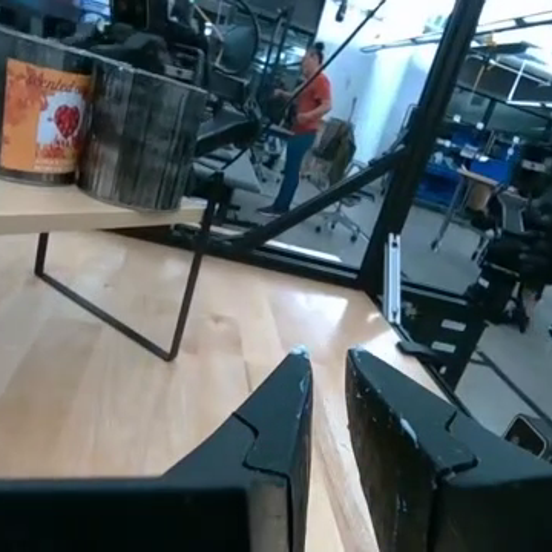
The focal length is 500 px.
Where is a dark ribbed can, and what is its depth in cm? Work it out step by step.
Position in the image: (26, 74)
Edges: (16, 179), (31, 36)
Apparent size = sqrt((31 - 16)^2 + (179 - 36)^2) = 144 px
Actual size ≈ 8.7 cm
Distance from the camera = focal length * actual size / apparent size = 500 * 8.7 / 144 = 30.2 cm
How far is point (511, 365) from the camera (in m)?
3.245
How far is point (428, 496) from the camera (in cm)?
6.2
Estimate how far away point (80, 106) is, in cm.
33.1
